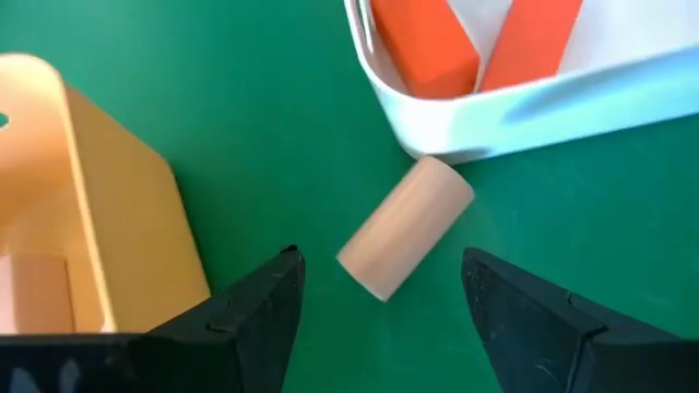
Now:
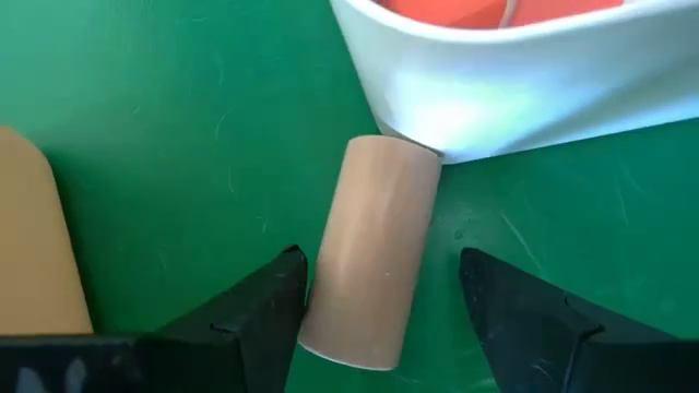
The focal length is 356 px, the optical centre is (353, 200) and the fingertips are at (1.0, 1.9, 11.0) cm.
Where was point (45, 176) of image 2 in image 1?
[171, 185]
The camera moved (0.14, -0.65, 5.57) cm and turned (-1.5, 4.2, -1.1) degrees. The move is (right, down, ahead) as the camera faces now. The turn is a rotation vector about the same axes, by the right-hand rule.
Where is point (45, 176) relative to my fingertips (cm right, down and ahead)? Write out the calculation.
Same point in image 1: (171, 185)
Lens distortion: small
Without the rotation = (171, 185) rotated by (1.5, -4.2, 1.1) degrees = (137, 171)
Disparity in x = 137 − 45 = 92 px
Pixels from centre = 137 − 353 = -216 px
Depth = (focal length × move right − pixels from centre × move ahead) / disparity = (356 × 0.14 − (-216) × 5.57) / 92 = (49.84 − (-1203.12)) / 92 = 1252.96 / 92 = 13.6 cm
Right of the camera ≈ -12.0 cm
Down from the camera ≈ -0.9 cm
Offset = (right, down, depth) − fingertips = (-12.0, -0.9, 13.6) − (1.0, 1.9, 11.0) = (-13.0, -2.8, 2.6) cm
If I closed now, would that point be between the fingertips? no
